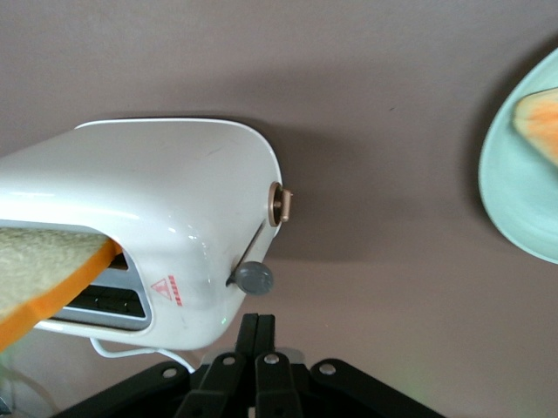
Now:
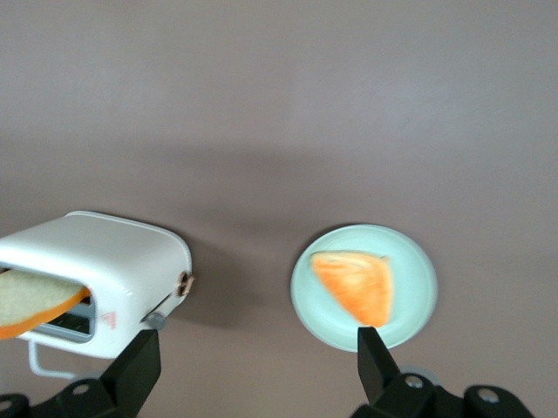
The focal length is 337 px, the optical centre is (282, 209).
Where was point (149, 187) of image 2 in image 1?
[182, 49]
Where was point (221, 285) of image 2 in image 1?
[338, 196]
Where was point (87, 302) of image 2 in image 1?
[123, 264]
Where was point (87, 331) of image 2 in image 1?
[141, 311]
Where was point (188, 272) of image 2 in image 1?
[281, 183]
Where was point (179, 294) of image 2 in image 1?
[275, 222]
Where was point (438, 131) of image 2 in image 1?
out of view
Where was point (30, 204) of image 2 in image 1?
[27, 129]
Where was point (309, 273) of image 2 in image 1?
[509, 142]
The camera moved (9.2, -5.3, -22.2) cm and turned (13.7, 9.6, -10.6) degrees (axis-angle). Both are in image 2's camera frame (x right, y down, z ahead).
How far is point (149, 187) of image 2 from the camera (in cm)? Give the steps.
Same point in image 1: (182, 49)
Lens distortion: small
Without the rotation = (182, 49) rotated by (-13.7, -9.6, 10.6) degrees = (153, 113)
Disparity in y = 113 - 187 = -74 px
Pixels from centre = 113 - 209 = -96 px
Depth = (focal length * move down - pixels from centre * move ahead) / disparity = (337 * (-5.3) - (-96) * (-22.2)) / (-74) = (-1786.1 - 2131.2) / (-74) = -3917.3 / (-74) = 52.9 cm
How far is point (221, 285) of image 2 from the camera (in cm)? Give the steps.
Same point in image 1: (338, 196)
Lens distortion: small
Without the rotation = (338, 196) rotated by (-13.7, -9.6, 10.6) degrees = (276, 282)
Disparity in x = 276 - 221 = 55 px
Pixels from centre = 276 - 282 = -6 px
Depth = (focal length * move right - pixels from centre * move ahead) / disparity = (337 * 9.2 - (-6) * (-22.2)) / 55 = (3100.4 - 133.2) / 55 = 2967.2 / 55 = 53.9 cm
